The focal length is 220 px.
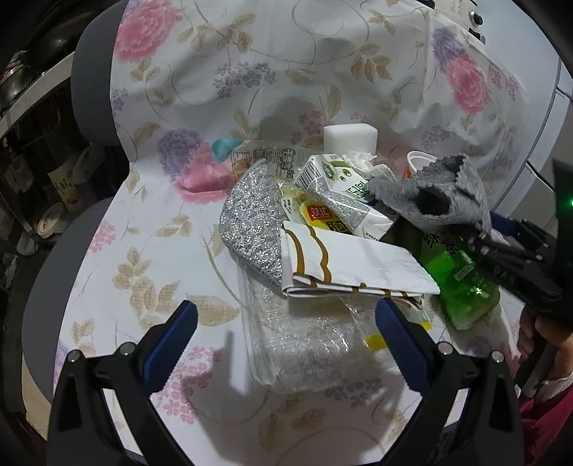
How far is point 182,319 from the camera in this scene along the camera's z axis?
92 mm

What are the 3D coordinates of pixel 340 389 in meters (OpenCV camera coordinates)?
(0.044, 0.119, 0.147)

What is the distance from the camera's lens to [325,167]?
218 millimetres

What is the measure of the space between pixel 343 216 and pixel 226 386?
176 mm

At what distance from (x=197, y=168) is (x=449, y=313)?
0.38 metres

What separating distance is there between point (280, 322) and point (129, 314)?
0.16 meters

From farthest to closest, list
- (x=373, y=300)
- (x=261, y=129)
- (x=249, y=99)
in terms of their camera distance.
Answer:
(x=261, y=129), (x=249, y=99), (x=373, y=300)

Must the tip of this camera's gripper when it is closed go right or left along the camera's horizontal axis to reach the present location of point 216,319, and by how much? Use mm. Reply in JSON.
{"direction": "left", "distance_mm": 62}

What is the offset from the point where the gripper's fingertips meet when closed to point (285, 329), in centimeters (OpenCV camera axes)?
(0.0, 3.9, 4.7)

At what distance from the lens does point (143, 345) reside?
2.67 inches

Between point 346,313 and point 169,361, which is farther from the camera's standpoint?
point 346,313

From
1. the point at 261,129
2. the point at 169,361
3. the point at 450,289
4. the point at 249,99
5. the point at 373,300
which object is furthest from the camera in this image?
the point at 261,129

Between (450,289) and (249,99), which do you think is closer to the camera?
(450,289)

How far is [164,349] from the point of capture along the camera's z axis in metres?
0.07

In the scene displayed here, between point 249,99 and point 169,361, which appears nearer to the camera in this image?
point 169,361

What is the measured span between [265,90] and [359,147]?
0.456ft

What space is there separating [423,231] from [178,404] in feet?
0.94

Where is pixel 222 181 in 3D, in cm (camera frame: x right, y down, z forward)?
(-9.1, -8.6, 29.8)

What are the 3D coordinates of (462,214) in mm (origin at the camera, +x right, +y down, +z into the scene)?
(145, -22, 137)

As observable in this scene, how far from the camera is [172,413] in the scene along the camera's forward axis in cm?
12.3

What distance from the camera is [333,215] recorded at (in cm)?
22.4

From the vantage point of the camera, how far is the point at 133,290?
0.634 ft

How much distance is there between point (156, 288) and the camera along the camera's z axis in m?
0.20

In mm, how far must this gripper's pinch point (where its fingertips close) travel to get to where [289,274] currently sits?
16

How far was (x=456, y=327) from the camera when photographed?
0.572 ft

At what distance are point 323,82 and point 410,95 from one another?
0.13 metres

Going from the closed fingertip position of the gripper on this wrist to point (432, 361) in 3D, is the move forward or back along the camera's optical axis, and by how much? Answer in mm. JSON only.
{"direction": "back", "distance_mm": 72}
